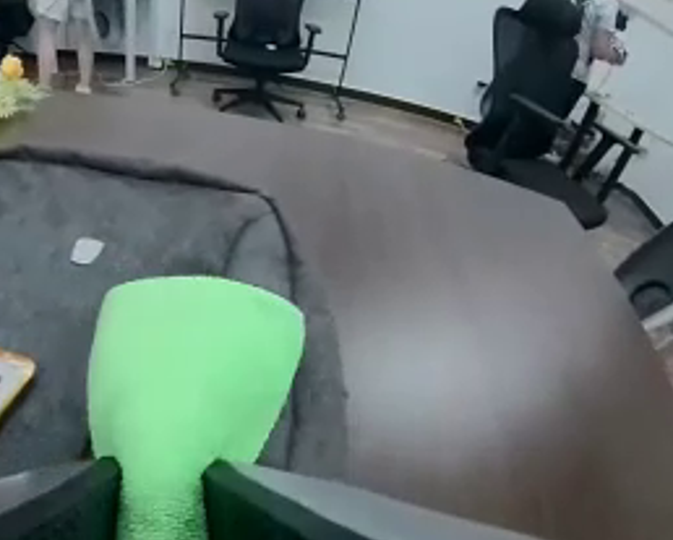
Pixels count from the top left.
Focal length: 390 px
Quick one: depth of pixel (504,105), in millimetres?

Looks like 1569 millimetres.

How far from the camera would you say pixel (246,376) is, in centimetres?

10.9 centimetres from the camera.

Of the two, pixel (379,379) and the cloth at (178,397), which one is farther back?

It's pixel (379,379).

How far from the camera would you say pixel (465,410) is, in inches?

Depth: 10.4 inches.

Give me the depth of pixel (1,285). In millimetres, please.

Maybe 175 millimetres.

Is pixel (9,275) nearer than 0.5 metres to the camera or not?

yes

